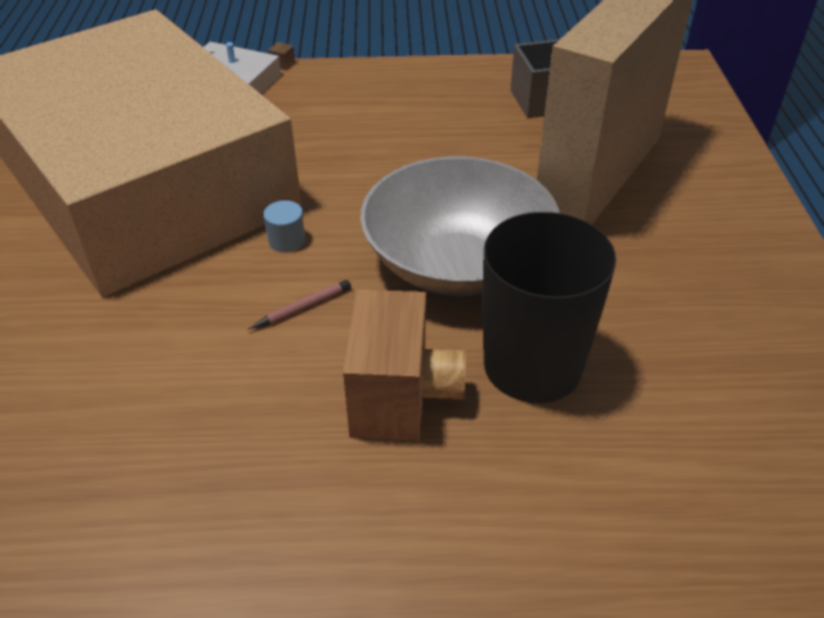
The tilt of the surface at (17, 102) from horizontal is 0°.
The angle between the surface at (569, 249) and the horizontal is 88°.
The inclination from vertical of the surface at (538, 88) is 0°.
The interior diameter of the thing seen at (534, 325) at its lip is 7.9 centimetres.
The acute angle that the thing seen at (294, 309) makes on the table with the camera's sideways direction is 34°.
